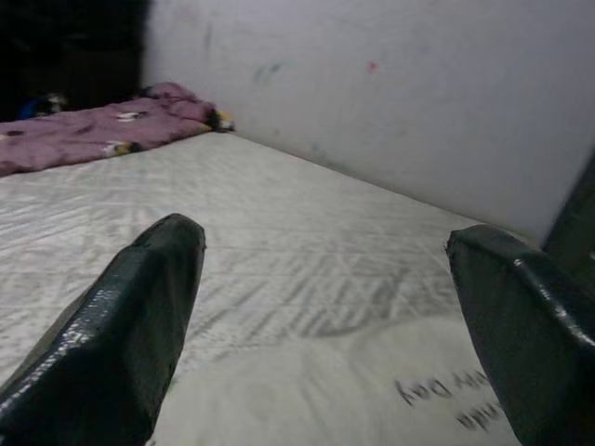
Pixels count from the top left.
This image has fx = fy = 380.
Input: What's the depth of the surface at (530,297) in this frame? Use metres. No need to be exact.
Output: 0.07 metres
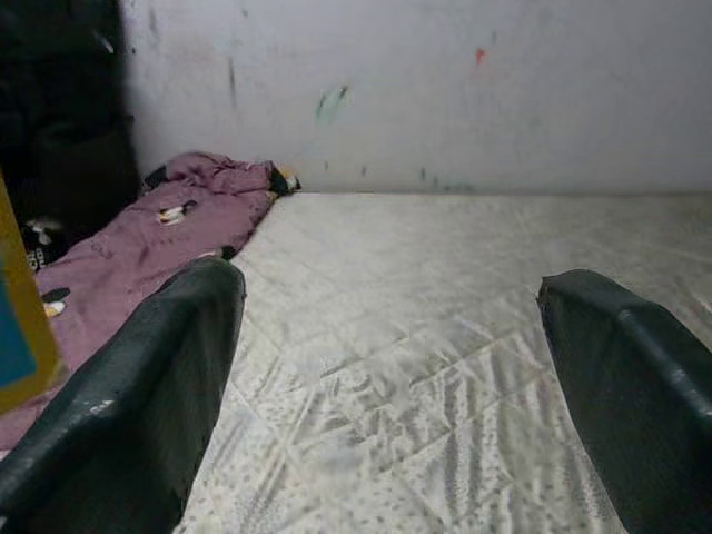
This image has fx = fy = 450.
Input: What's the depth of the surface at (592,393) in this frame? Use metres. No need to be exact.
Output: 0.08 metres
